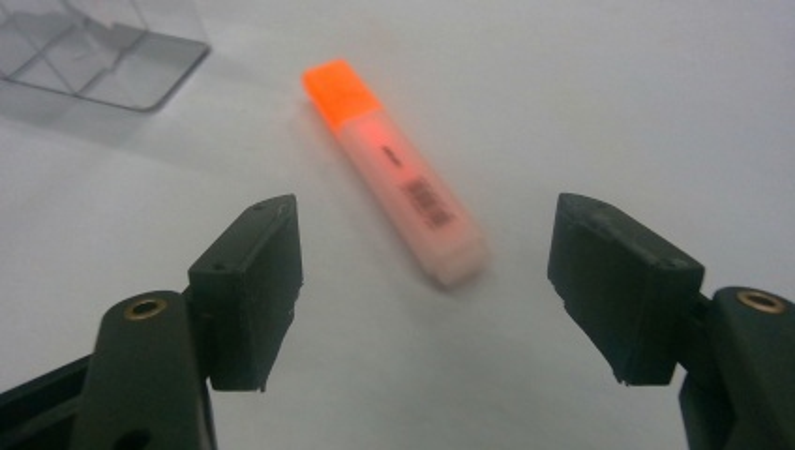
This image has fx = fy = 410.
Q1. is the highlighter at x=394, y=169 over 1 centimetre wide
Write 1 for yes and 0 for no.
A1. 1

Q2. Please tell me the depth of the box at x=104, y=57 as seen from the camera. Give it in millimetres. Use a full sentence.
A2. Relative to the camera, the box at x=104, y=57 sits at a depth of 171 millimetres.

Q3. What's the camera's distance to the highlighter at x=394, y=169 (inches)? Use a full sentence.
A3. The z-distance from the camera to the highlighter at x=394, y=169 is 6.2 inches.

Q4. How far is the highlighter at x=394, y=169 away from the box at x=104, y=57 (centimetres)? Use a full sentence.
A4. Measured point to point, the highlighter at x=394, y=169 and the box at x=104, y=57 are 13.3 centimetres apart.

